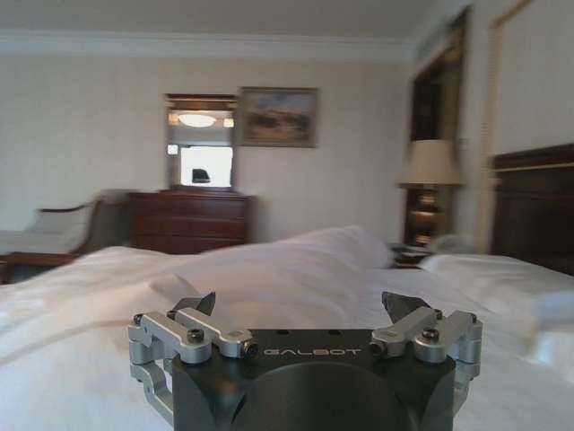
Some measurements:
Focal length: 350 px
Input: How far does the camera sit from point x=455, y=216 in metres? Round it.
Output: Relative to the camera, point x=455, y=216 sits at a depth of 2.5 metres.
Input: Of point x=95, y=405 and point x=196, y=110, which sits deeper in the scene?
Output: Checking point x=95, y=405 against point x=196, y=110, the farther from the camera turns out to be point x=196, y=110.
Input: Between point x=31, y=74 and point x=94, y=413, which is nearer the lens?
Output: Looking at point x=94, y=413 and point x=31, y=74, what sits nearer the lens is point x=94, y=413.
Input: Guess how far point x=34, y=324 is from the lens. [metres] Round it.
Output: In this image, the depth of point x=34, y=324 is roughly 0.4 metres.
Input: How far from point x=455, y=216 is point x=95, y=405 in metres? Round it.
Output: The 3D distance between point x=95, y=405 and point x=455, y=216 comes to 2.6 metres.
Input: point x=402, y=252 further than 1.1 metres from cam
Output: yes
